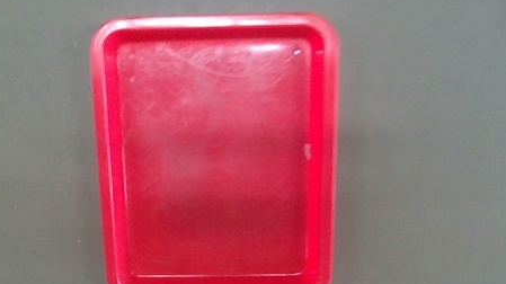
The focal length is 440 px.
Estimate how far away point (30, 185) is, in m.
0.527
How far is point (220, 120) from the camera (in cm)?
50.6
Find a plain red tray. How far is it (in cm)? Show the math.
Position in the image: (215, 107)
Edges: (98, 160), (335, 158)
Apparent span = sqrt((335 - 98)**2 + (160 - 158)**2) = 237 px
Actual span ~ 26.7 cm
Depth = focal length * actual span / apparent span = 440 * 26.7 / 237 = 49.6 cm
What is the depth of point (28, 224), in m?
0.537
